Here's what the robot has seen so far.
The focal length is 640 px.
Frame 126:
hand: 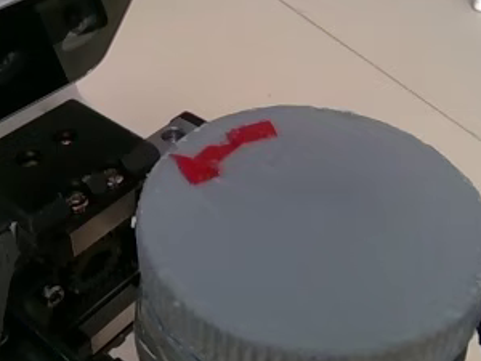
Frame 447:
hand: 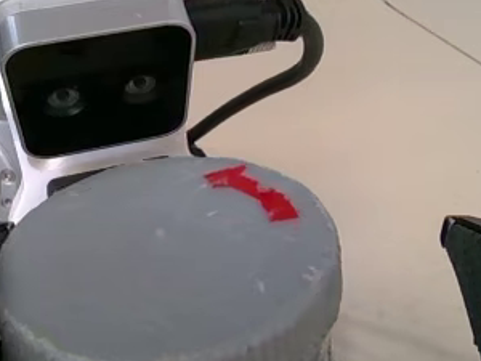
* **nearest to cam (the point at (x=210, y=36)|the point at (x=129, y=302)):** the point at (x=129, y=302)
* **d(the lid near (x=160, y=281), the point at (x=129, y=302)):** 5 millimetres
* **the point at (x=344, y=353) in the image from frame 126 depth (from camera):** 71 millimetres
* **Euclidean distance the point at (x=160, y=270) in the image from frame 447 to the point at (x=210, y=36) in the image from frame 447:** 85 millimetres
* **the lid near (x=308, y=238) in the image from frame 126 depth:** 84 millimetres
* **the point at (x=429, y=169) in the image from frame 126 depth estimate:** 95 millimetres
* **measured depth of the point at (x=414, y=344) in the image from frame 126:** 73 millimetres
